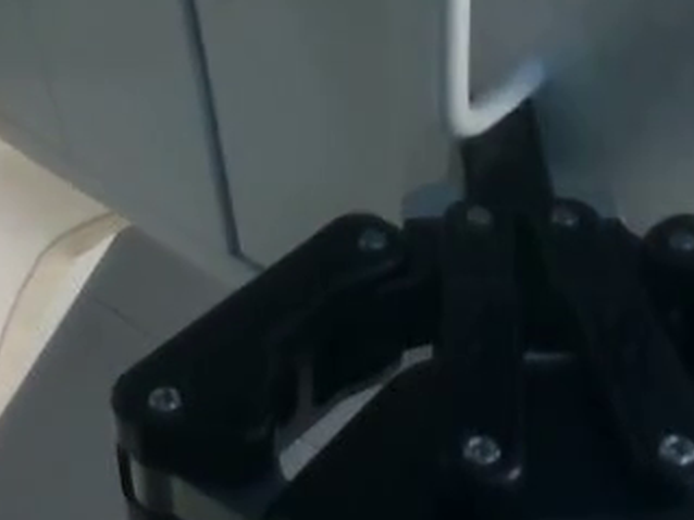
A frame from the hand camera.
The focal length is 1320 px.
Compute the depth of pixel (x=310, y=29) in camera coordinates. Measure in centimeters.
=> about 30.2cm
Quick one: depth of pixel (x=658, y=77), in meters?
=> about 0.227m
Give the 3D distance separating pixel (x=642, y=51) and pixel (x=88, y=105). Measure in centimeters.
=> about 22.5cm
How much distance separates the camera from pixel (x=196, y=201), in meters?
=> about 0.396m
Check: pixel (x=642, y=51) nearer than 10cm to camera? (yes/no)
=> no
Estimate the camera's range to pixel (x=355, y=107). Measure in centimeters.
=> about 30.6cm
